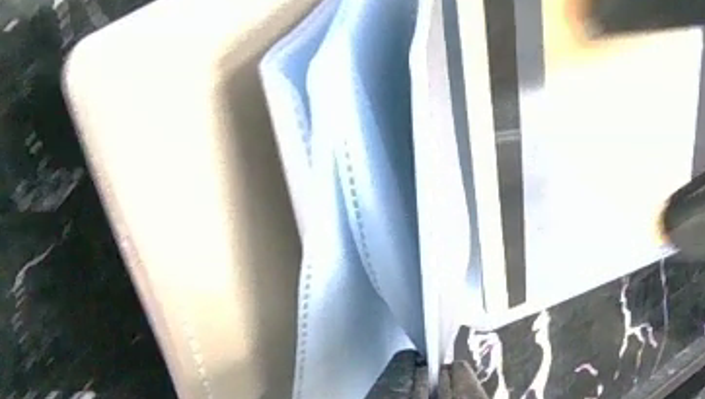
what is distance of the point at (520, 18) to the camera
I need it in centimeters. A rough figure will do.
It's about 16 centimeters away.
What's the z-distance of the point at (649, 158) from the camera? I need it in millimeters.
The depth is 186 millimeters.
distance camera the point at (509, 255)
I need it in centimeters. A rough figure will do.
Maybe 19 centimeters.
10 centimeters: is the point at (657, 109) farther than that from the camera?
Yep.
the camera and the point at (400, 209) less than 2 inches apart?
Nope.
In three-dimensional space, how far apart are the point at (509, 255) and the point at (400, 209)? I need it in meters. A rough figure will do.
The distance is about 0.06 meters.
